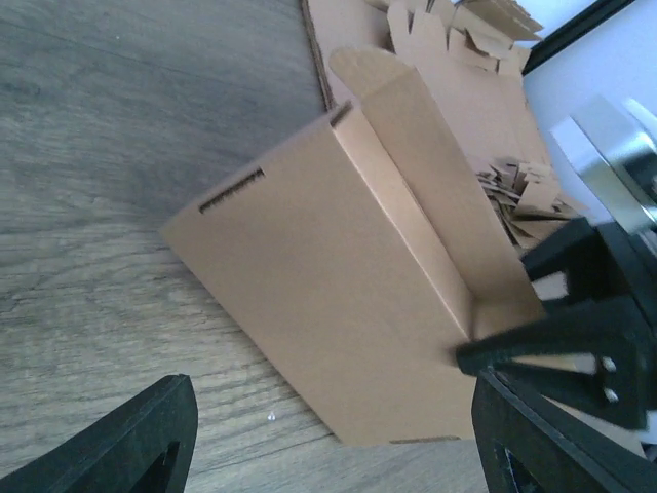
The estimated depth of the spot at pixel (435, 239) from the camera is 20 cm.
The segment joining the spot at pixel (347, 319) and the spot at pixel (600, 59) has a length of 81 cm.
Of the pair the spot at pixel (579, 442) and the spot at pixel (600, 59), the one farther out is the spot at pixel (600, 59).
